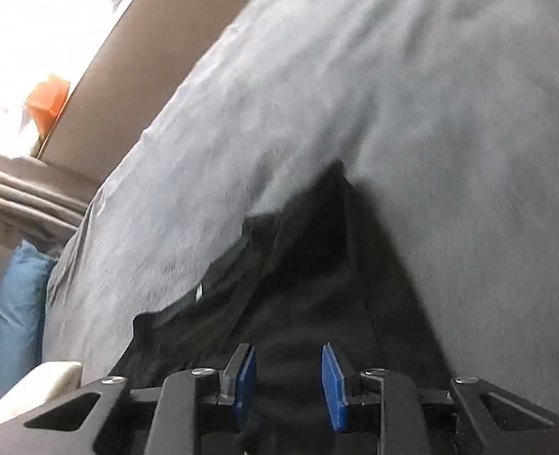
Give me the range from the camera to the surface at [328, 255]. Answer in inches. approximately 9.7 in
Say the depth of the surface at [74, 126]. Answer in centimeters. approximately 139.2 cm
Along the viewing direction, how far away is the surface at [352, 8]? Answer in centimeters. approximately 33.2 cm
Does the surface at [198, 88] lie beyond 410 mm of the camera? yes
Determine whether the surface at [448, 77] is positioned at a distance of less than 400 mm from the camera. yes
